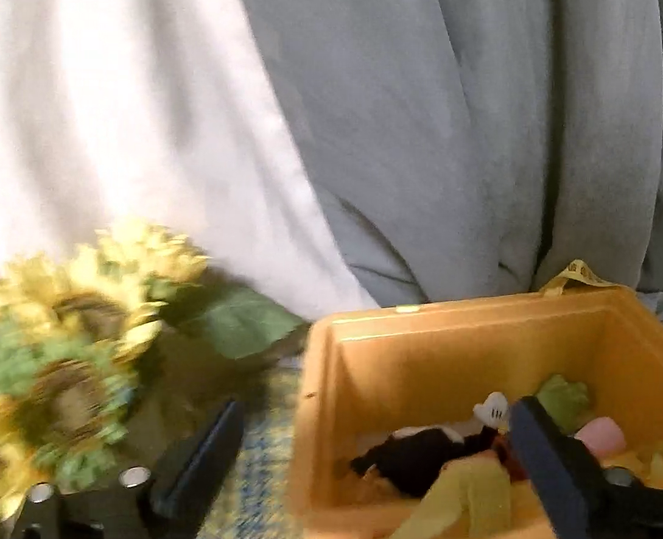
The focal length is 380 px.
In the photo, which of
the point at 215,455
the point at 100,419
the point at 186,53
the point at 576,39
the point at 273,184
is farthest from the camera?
the point at 273,184

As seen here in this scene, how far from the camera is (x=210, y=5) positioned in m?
0.271

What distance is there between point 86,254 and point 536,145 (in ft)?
1.148

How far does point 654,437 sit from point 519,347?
0.154 m

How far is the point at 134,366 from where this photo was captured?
182mm

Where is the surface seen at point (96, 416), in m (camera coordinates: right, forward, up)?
(-0.120, 0.149, -0.069)

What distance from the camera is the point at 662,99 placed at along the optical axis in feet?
0.641

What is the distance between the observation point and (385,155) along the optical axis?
26.4 centimetres

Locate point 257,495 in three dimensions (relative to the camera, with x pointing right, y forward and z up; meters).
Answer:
(-0.077, 0.309, -0.214)

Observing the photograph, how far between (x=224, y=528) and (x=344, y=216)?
12.83 inches

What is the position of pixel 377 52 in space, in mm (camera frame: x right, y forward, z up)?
(27, 224, 149)

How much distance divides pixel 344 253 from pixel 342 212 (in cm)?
5.0

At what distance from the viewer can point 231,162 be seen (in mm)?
312

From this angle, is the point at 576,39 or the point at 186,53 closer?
the point at 576,39

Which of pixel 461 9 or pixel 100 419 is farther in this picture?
pixel 461 9

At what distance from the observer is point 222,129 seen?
0.304 m

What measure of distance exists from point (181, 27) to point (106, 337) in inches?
10.13

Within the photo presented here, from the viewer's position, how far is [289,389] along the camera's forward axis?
393 millimetres

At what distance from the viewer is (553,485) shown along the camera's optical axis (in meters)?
0.068

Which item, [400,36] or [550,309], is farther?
[550,309]

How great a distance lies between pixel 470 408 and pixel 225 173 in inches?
12.46

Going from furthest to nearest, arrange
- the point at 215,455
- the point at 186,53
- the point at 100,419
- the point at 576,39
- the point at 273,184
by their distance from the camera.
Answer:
the point at 273,184 → the point at 186,53 → the point at 576,39 → the point at 100,419 → the point at 215,455

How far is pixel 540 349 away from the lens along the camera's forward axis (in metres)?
0.300
